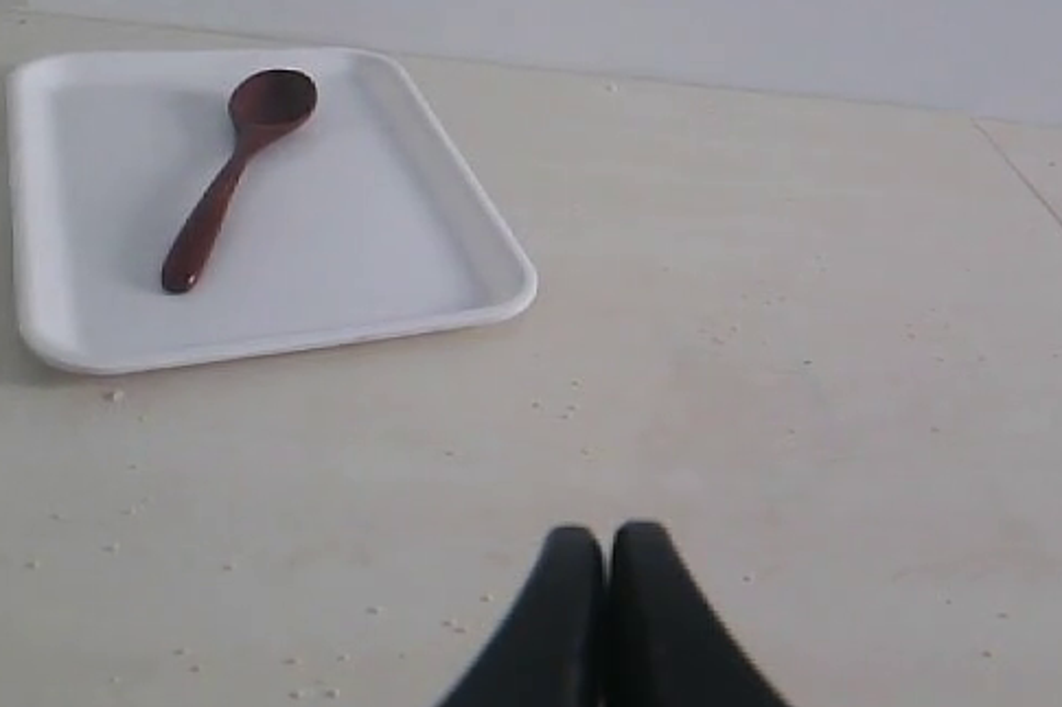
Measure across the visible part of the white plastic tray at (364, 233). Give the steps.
Real size ≈ 19.7 cm
Edge pixels: (15, 220), (477, 184)
Size in pixels = √((477 - 15)² + (220 - 184)²) = 463 px
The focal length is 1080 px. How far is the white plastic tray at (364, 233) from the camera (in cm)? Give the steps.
Distance from the camera = focal length · real size / size in pixels = 1080 · 19.7 / 463 = 46.0 cm
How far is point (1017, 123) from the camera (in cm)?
73.0
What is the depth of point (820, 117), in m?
0.686
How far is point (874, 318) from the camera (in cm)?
50.2
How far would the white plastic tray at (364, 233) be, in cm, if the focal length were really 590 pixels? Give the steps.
Distance from the camera = focal length · real size / size in pixels = 590 · 19.7 / 463 = 25.1 cm
